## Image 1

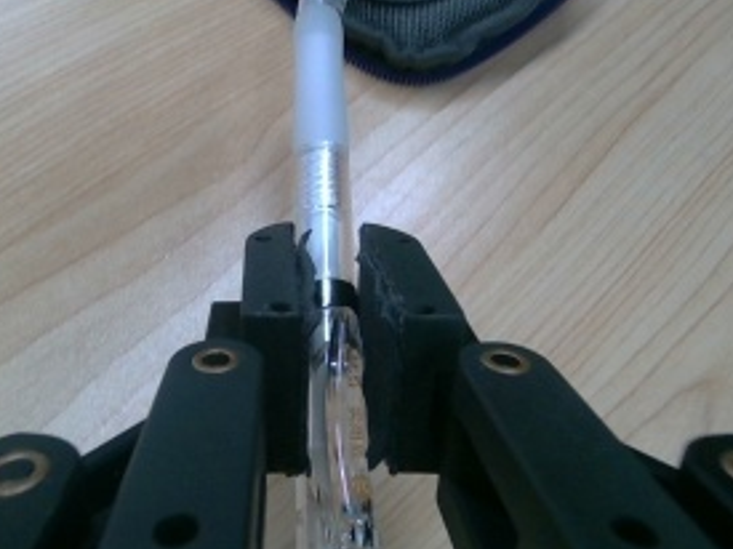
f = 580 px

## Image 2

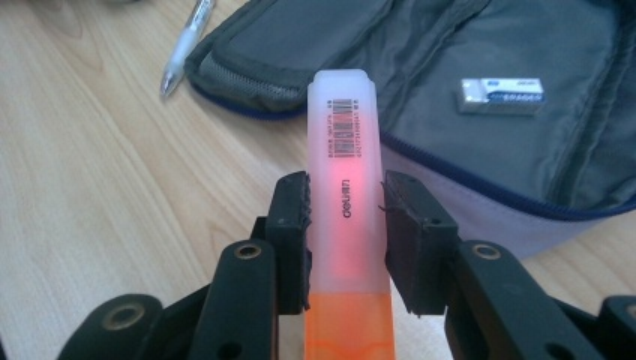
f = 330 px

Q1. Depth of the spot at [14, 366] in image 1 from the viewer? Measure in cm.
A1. 12.3cm

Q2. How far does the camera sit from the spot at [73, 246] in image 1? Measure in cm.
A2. 13.8cm

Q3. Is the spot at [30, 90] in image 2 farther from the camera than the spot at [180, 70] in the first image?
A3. yes

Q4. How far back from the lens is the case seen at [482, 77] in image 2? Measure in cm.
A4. 19.8cm

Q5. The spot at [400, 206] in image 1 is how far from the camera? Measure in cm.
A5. 16.2cm

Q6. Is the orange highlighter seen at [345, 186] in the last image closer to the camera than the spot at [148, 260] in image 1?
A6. yes

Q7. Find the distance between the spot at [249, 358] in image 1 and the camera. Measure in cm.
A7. 7.6cm

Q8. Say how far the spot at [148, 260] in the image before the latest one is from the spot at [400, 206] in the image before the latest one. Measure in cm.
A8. 6.9cm

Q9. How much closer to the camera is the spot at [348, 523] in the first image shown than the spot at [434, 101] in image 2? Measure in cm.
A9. 10.8cm

